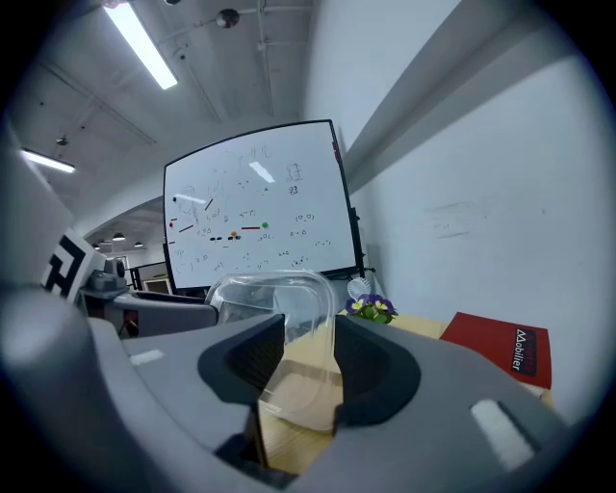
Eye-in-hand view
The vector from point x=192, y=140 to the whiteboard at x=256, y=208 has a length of two hundred sixty-one centimetres.
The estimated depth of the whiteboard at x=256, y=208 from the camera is seventy-two centimetres.
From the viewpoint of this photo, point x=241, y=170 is seventy-one centimetres away.
